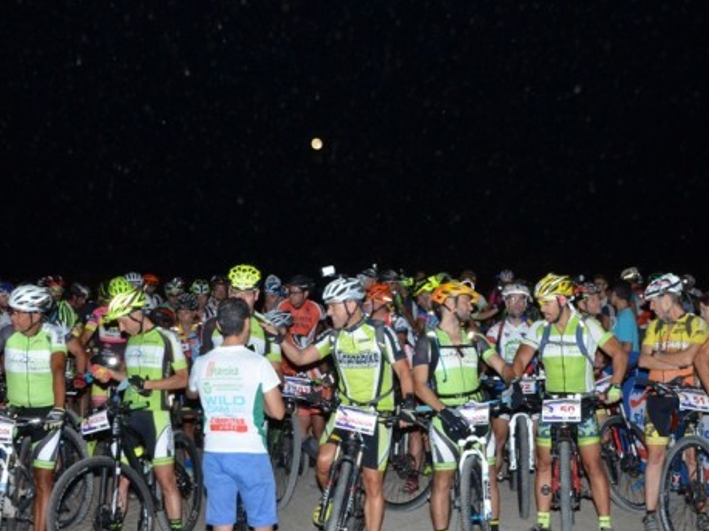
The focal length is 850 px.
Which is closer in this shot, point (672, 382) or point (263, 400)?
point (263, 400)

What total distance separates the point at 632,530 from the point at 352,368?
3.18 meters

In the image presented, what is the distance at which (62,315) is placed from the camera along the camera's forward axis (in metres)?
13.2

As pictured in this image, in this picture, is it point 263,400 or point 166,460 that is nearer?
point 263,400

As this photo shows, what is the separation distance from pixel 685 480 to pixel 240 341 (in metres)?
4.32

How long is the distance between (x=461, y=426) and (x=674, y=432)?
2.46 m

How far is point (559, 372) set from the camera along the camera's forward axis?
744cm

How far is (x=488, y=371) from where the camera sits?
457 inches

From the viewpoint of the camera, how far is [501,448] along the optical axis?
9.09 meters

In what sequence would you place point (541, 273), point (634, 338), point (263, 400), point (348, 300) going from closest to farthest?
point (263, 400) → point (348, 300) → point (634, 338) → point (541, 273)

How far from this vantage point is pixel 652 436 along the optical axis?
768cm

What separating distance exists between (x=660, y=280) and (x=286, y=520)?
431 centimetres

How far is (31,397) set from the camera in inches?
281

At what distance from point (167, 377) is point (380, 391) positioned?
1886 millimetres

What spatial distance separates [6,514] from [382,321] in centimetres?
325

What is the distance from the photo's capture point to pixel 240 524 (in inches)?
257

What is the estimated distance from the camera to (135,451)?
748 centimetres

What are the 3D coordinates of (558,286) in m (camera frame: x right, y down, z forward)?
(1.80, 0.18, 7.43)

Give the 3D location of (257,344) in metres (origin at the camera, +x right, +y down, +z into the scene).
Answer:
(-0.94, 0.77, 8.27)

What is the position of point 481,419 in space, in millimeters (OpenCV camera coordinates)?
(1013, 1224, 6776)

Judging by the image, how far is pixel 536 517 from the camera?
7.93 meters

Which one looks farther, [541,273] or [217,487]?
[541,273]

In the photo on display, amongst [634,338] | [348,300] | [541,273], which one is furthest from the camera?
[541,273]
